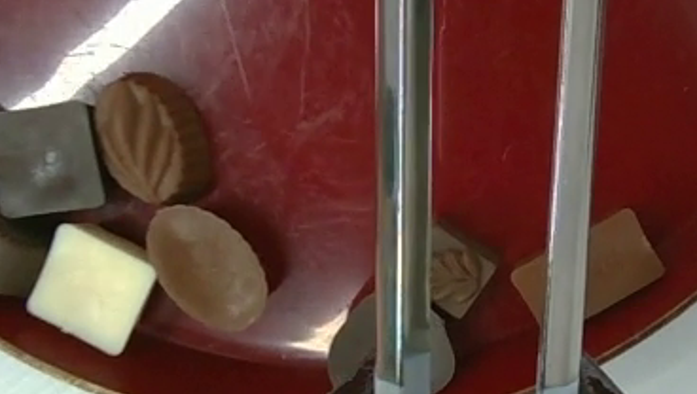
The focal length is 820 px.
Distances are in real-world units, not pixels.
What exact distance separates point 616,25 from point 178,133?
11.8 cm

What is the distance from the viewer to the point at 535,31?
0.218m

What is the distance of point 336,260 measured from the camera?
0.233 meters

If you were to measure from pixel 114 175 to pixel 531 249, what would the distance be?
11.2 centimetres

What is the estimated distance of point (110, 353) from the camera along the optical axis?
0.229 metres

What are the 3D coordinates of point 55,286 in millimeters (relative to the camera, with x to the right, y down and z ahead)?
(-75, 24, 228)

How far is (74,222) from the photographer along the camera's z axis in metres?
0.230

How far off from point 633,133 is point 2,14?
17.1 cm

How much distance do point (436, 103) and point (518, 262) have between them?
1.92 inches

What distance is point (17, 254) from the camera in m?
0.224

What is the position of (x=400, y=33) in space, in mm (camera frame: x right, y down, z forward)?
(6, -18, 94)

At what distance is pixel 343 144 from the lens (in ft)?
0.749

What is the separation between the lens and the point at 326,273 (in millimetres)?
234

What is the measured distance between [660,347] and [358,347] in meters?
0.088

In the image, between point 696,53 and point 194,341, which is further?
point 194,341

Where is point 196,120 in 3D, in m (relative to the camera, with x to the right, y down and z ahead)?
(-0.039, -0.020, 0.231)

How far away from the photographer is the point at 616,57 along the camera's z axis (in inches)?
8.46

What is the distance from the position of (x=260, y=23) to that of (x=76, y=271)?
0.081 metres

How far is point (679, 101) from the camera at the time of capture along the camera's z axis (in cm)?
21.3
